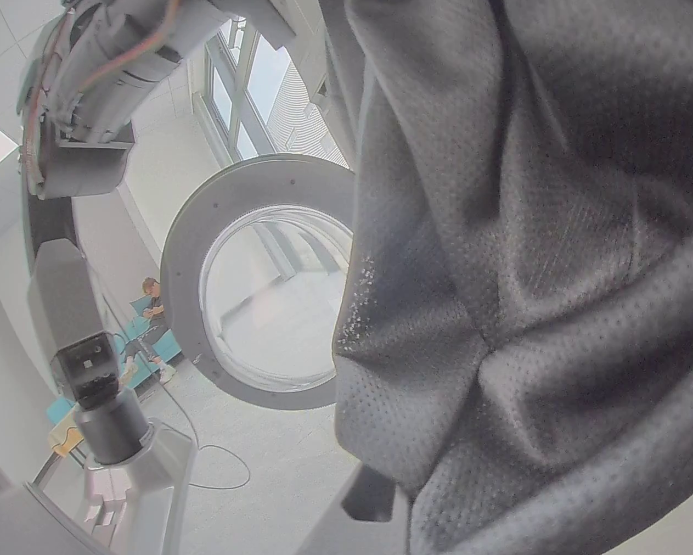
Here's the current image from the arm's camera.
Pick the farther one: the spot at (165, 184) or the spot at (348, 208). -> the spot at (165, 184)
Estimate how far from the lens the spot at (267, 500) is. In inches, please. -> about 27.7 inches
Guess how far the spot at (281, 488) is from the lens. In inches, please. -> about 28.5 inches
